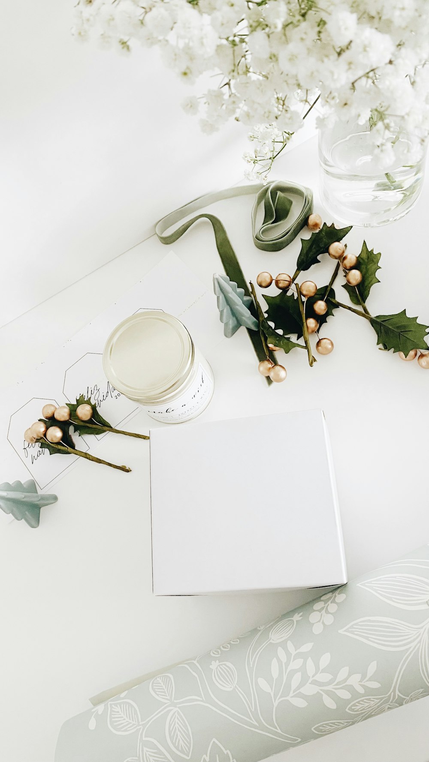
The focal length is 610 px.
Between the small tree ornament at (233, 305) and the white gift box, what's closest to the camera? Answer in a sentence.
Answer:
The nearer to the camera, of the small tree ornament at (233, 305) and the white gift box, is the white gift box.
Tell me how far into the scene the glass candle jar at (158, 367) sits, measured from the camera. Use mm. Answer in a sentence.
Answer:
The scene depth at the glass candle jar at (158, 367) is 354 mm.
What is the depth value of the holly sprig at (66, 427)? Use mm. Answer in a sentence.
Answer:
From the lens, the holly sprig at (66, 427) is about 424 mm away.
